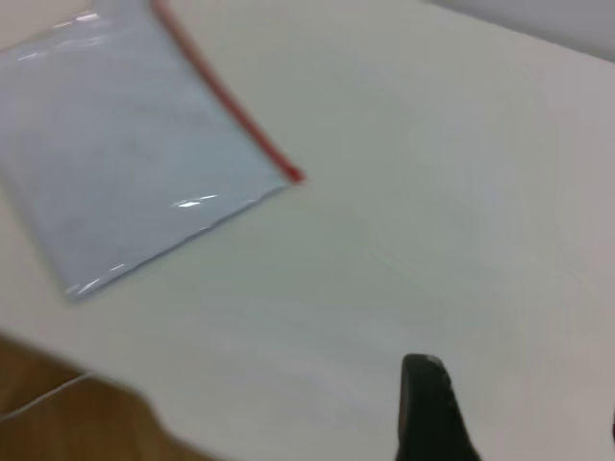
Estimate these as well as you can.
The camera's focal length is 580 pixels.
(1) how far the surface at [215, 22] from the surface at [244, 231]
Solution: The straight-line distance between the surface at [215, 22] and the surface at [244, 231] is 11.4 inches.
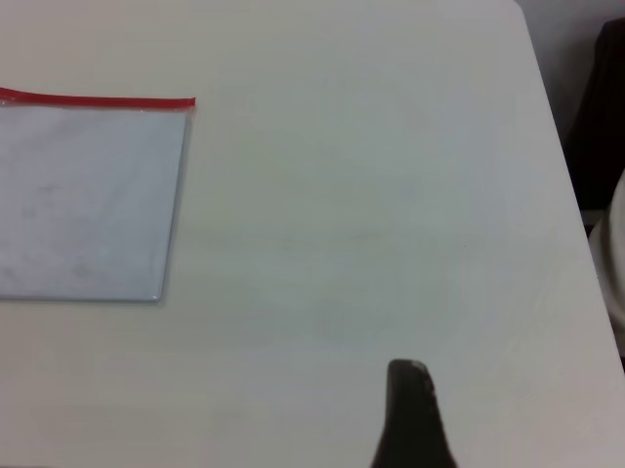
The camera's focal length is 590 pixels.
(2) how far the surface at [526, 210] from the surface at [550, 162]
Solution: The straight-line distance between the surface at [526, 210] and the surface at [550, 162] is 2.7 inches.
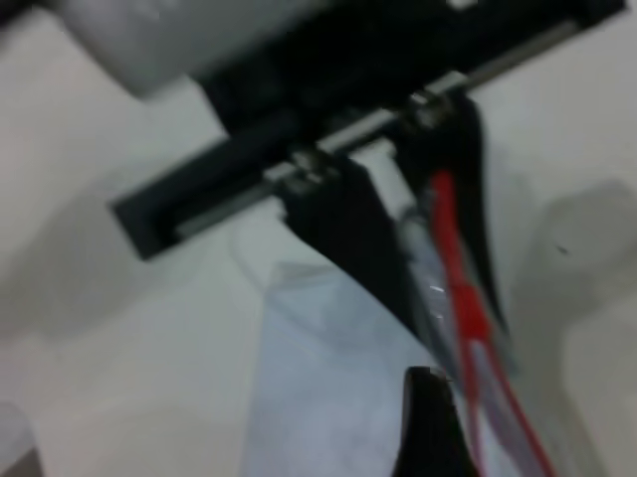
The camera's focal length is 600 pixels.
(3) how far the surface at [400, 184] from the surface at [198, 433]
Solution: The straight-line distance between the surface at [400, 184] and the surface at [198, 433] is 6.7 inches.
